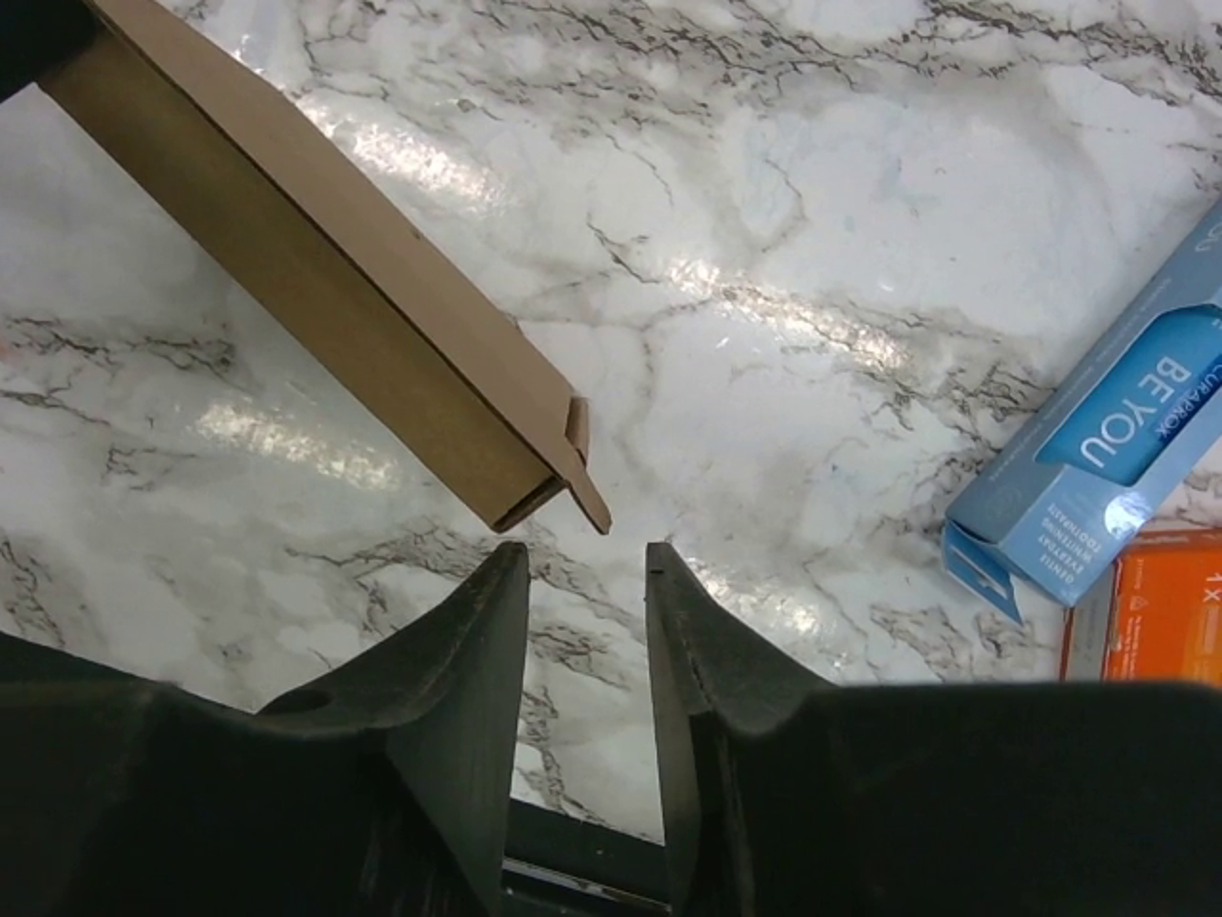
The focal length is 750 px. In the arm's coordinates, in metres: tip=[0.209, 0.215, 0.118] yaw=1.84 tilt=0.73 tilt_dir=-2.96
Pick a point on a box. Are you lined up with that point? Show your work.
Box: at (1054, 507)
Going straight down, the gripper lands at: (572, 475)
Error right in the image ≈ 0.151 m
Error up in the image ≈ -0.009 m
Image right, in the arm's axes = (cos(yaw), sin(yaw)) = (cos(1.84), sin(1.84)) = (-0.266, 0.964)
Image up, in the arm's axes = (-sin(yaw), cos(yaw)) = (-0.964, -0.266)
Move = error right × image right + error up × image up = 0.151 × (-0.266, 0.964) + (-0.009) × (-0.964, -0.266) = (-0.031, 0.148) m
Goal = tip + move = (0.209, 0.215) + (-0.031, 0.148) = (0.178, 0.363) m
Distance to move = √((-0.031)² + 0.148²) = 0.151 m
Lined up (within 0.02 m)? 0.151 ≥ 0.02, so no
